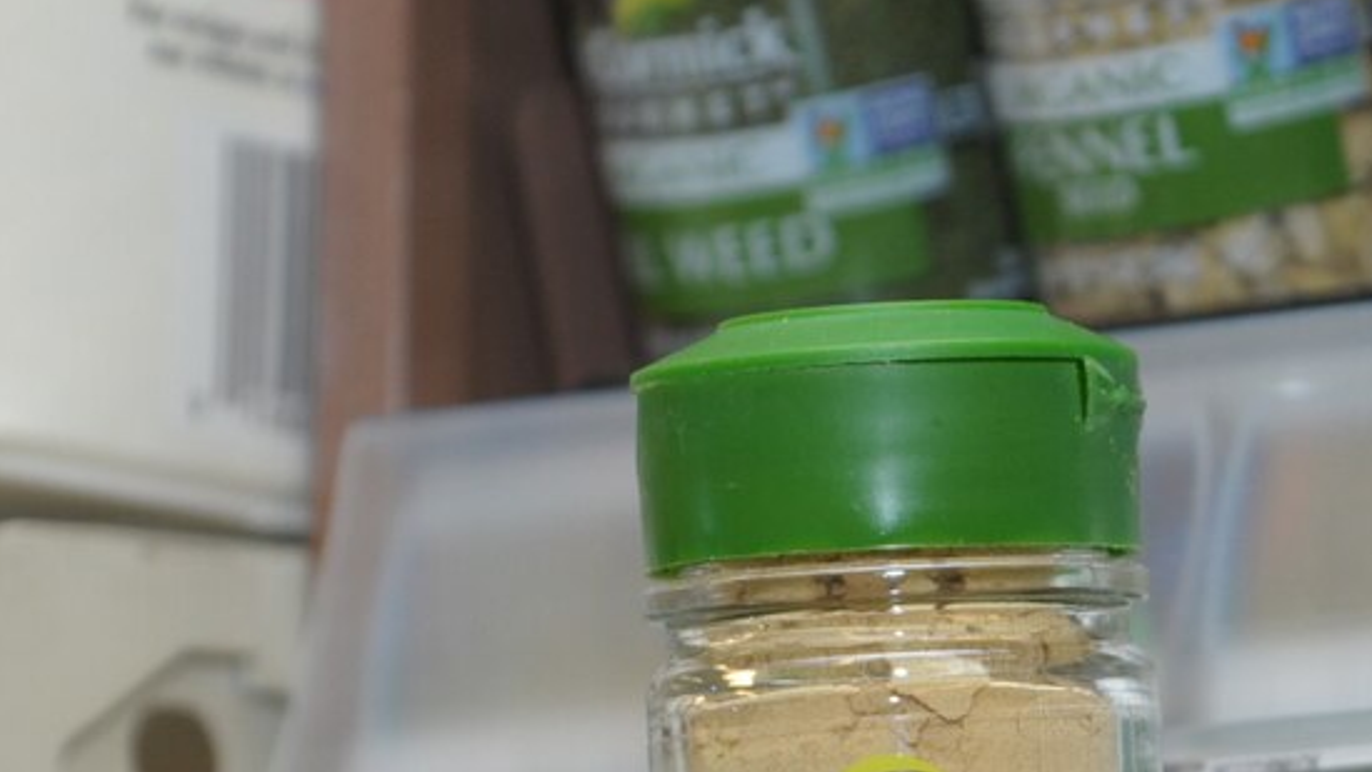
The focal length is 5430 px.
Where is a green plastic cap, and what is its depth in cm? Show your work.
Pixel: (888, 435)
Edge pixels: (636, 445), (1135, 425)
Size in pixels = sqrt((1135 - 636)**2 + (445 - 425)**2) = 499 px
True size ~ 4.0 cm
Distance = focal length * true size / size in pixels = 5430 * 4.0 / 499 = 43.5 cm
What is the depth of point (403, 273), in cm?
59.6
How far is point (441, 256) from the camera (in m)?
0.60
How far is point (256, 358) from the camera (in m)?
0.61
